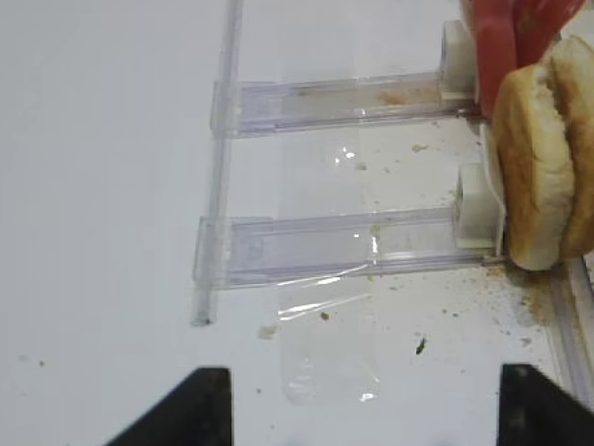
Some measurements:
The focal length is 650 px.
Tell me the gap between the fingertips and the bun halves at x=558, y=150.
Looks like 163 millimetres.
